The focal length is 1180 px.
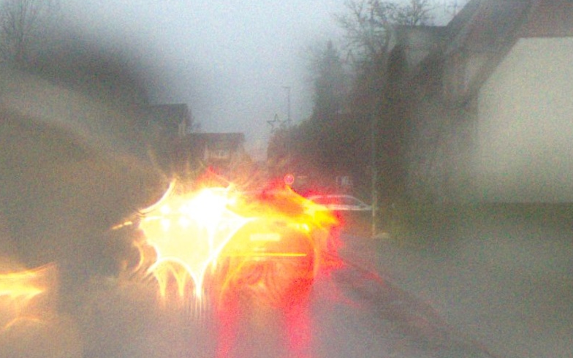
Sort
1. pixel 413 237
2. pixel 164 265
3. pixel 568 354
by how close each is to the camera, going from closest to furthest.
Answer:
pixel 568 354 → pixel 164 265 → pixel 413 237

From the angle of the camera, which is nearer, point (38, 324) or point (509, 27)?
point (38, 324)

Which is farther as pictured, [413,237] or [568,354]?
[413,237]

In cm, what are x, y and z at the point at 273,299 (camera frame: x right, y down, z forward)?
(-21, 194, 1989)

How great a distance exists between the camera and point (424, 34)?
61.3 metres

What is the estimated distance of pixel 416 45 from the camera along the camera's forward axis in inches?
2356

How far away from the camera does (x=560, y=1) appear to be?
4324 centimetres

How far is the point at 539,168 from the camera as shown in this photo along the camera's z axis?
42.1 meters

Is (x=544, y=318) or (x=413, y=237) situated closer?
(x=544, y=318)

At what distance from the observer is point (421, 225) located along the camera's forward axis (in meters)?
32.7

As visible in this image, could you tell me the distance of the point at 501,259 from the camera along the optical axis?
24024 mm

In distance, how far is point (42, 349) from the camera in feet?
40.1

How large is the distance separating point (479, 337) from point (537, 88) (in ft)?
99.0

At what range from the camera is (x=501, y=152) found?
42.2 metres

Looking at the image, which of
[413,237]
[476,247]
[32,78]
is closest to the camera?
[476,247]

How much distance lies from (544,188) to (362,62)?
7883 mm

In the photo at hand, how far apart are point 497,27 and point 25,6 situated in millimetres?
20034

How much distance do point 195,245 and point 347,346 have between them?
7.83 m

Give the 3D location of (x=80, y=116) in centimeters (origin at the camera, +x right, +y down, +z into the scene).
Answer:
(-895, -257, 5155)

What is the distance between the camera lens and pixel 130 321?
48.5 ft

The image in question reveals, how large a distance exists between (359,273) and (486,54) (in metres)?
25.2

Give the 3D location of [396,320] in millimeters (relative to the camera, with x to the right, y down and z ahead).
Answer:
(1399, 1713, 14926)

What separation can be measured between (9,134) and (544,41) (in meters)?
23.1
